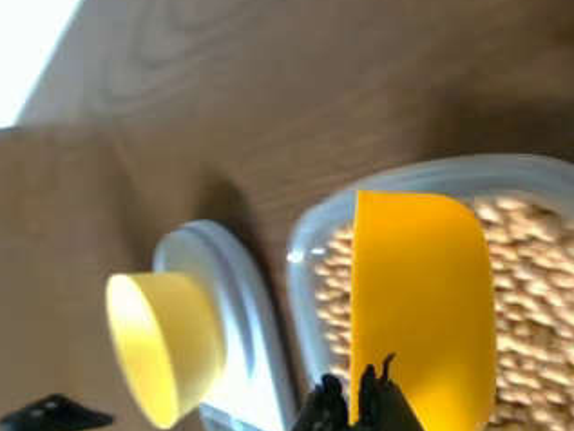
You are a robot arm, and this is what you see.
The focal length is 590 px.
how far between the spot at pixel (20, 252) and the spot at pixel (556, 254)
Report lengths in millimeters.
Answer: 1154 mm
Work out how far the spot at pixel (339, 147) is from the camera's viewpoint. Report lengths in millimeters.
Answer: 333 mm
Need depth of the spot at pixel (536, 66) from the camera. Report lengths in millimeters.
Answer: 220 mm
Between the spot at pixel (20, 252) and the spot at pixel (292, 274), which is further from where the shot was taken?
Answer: the spot at pixel (20, 252)
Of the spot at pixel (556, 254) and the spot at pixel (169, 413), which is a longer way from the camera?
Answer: the spot at pixel (169, 413)
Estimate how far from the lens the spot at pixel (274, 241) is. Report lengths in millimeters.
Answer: 416 mm
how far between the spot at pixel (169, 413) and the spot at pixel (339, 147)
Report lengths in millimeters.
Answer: 253 mm
